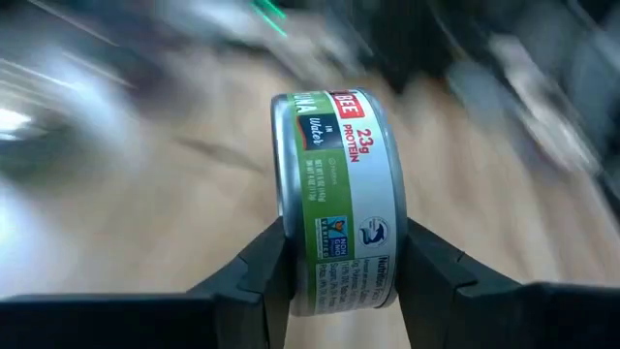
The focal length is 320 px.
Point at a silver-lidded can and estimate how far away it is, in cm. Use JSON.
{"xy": [339, 173], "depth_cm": 8.4}
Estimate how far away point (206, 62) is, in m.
0.61
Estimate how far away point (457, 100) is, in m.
0.57
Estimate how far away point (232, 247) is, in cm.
37.1
